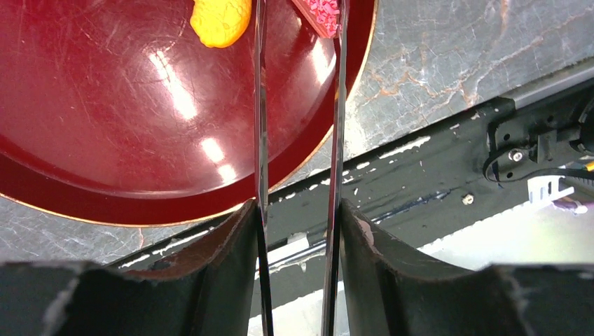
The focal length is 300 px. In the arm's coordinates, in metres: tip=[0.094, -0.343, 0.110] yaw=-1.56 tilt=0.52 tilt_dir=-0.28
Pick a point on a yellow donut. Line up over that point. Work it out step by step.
Yellow donut: pixel (219, 20)
Going straight down, the gripper lands at: (279, 148)
Error right in the picture ~ -0.034 m
Error up in the picture ~ 0.088 m
Picture right, in the arm's axes = (cos(yaw), sin(yaw)) = (cos(-1.56), sin(-1.56)) = (0.011, -1.000)
Picture up, in the arm's axes = (-sin(yaw), cos(yaw)) = (1.000, 0.011)
Move = error right * picture right + error up * picture up = -0.034 * (0.011, -1.000) + 0.088 * (1.000, 0.011) = (0.088, 0.035) m
Target = tip + move = (0.094, -0.343) + (0.088, 0.035) = (0.182, -0.308) m
Length of the move = sqrt(0.088**2 + 0.035**2) = 0.095 m
Lined up already (within 0.02 m)? 0.095 >= 0.02, so no
